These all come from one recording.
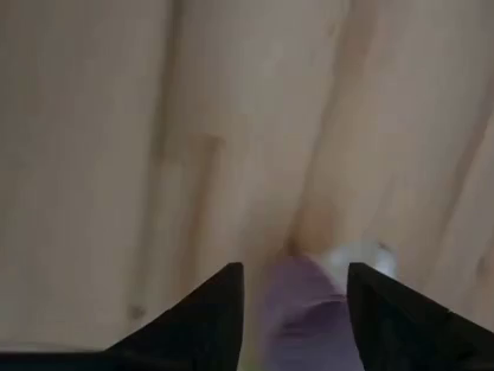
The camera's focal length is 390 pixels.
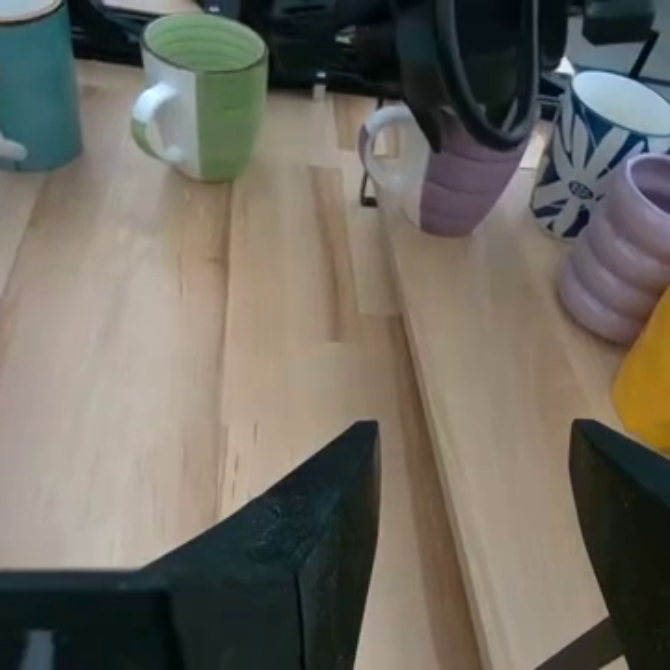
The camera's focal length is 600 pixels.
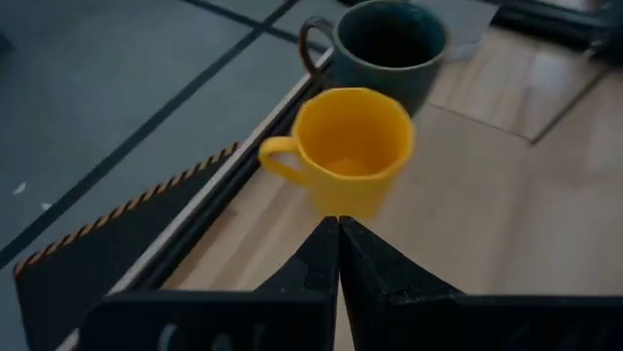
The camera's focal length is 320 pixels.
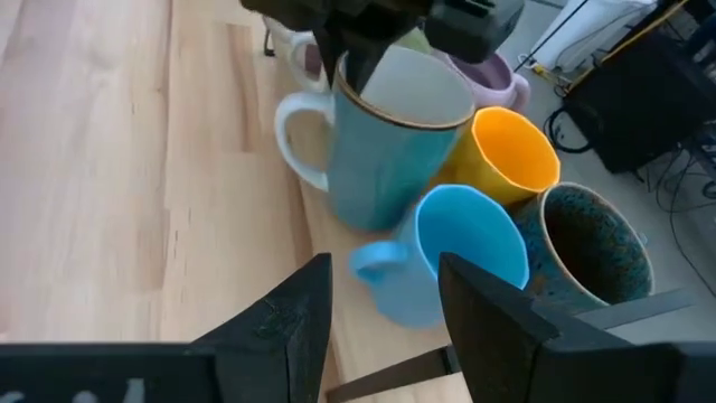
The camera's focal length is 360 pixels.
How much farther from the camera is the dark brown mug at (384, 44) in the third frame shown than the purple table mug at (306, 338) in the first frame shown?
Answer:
8.3cm
